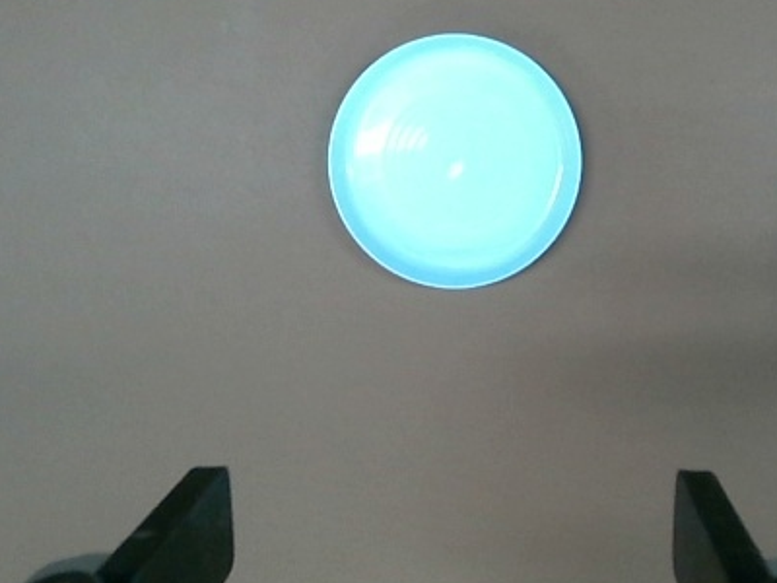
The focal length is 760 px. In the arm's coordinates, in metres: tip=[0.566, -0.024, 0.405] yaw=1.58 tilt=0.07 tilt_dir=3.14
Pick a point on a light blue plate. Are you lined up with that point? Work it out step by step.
Light blue plate: pixel (457, 137)
Going straight down, the gripper lands at: (487, 298)
Error right in the picture ≈ -0.020 m
Error up in the picture ≈ 0.121 m
Picture right, in the arm's axes = (cos(yaw), sin(yaw)) = (cos(1.58), sin(1.58)) = (-0.009, 1.000)
Picture up, in the arm's axes = (-sin(yaw), cos(yaw)) = (-1.000, -0.009)
Move = error right · picture right + error up · picture up = -0.020 · (-0.009, 1.000) + 0.121 · (-1.000, -0.009) = (-0.121, -0.021) m
New position = tip + move = (0.566, -0.024) + (-0.121, -0.021) = (0.445, -0.045) m
Length of the move = √((-0.121)² + (-0.021)²) = 0.123 m
Lined up (within 0.02 m)? 0.123 ≥ 0.02, so no
